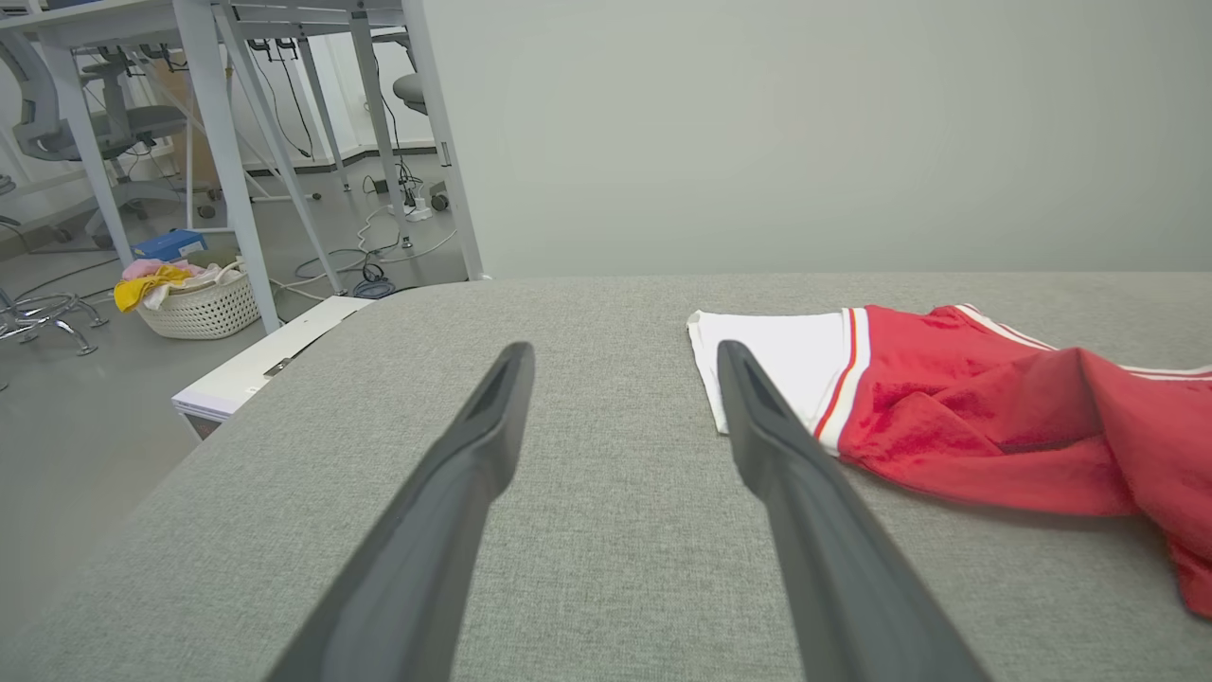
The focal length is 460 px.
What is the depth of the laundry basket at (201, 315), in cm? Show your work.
Physical span: about 13.3 cm
Edge pixels: (190, 288), (211, 338)
Apparent span = sqrt((211 - 190)^2 + (338 - 288)^2) = 54 px
Distance from the camera = focal length * physical span / apparent span = 460 * 13.3 / 54 = 113.3 cm
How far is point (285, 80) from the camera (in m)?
2.198
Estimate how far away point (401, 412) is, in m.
0.309
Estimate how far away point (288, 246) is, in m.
1.728
